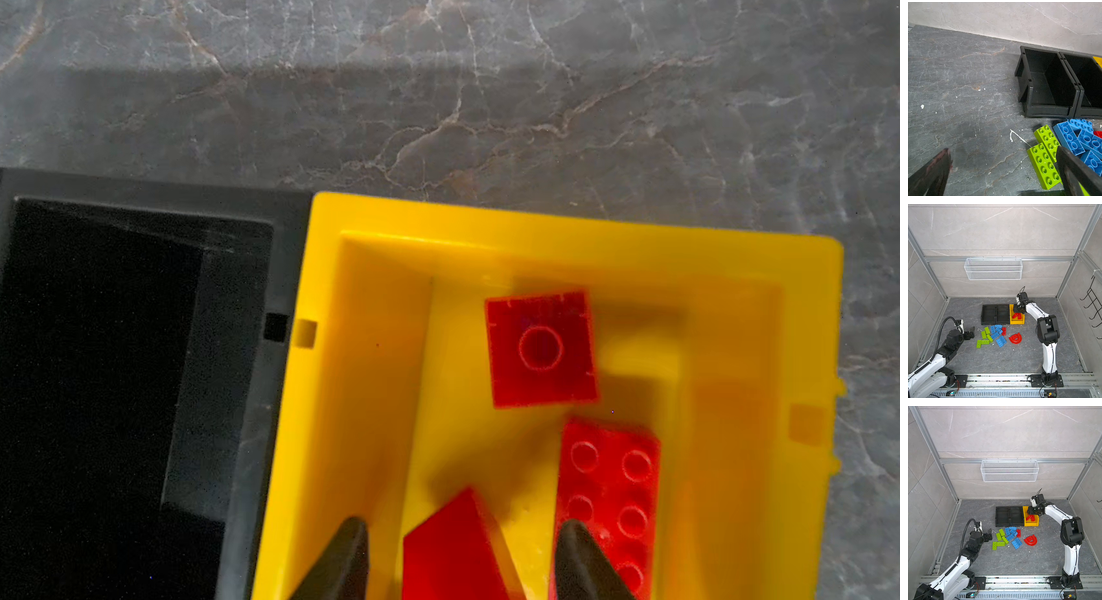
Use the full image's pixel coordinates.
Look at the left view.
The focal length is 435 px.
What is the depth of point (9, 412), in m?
0.146
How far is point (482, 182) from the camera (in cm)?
18.6
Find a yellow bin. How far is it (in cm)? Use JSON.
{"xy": [541, 222], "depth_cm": 9.9}
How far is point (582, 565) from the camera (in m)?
0.081
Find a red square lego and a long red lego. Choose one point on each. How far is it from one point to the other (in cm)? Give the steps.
Red square lego: at (541, 348), depth ~ 13.1 cm
Long red lego: at (609, 492), depth ~ 13.9 cm
Gap across the image ~ 5.0 cm
Depth gap = 13.9 - 13.1 = 0.8 cm
Total distance = sqrt(gap across the image**2 + depth gap**2) = sqrt(5.0**2 + 0.8**2) = 5.1 cm
